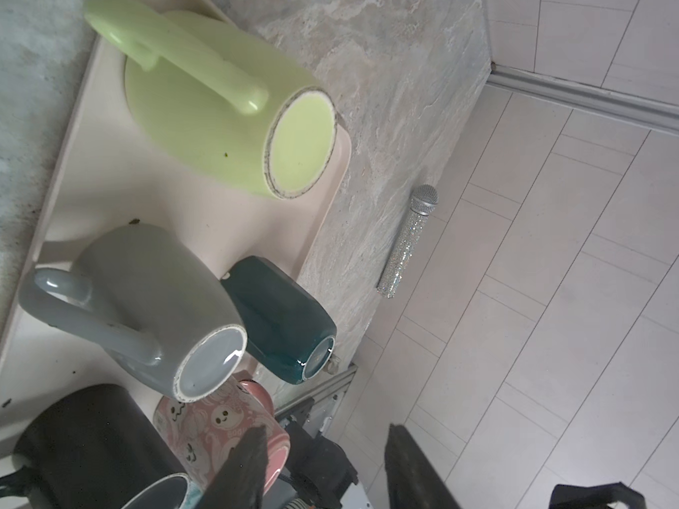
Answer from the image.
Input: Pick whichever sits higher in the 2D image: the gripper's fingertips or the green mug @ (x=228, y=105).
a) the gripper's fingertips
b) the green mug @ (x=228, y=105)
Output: b) the green mug @ (x=228, y=105)
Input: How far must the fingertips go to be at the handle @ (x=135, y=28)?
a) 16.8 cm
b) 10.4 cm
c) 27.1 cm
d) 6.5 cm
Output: a) 16.8 cm
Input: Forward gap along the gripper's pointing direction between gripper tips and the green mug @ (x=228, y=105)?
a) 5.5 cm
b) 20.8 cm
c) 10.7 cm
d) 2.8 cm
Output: c) 10.7 cm
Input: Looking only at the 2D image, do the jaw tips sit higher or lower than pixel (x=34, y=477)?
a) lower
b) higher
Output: b) higher
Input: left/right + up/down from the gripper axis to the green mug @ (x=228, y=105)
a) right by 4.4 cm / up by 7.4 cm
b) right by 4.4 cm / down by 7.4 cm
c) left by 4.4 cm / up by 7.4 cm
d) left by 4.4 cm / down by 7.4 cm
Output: c) left by 4.4 cm / up by 7.4 cm
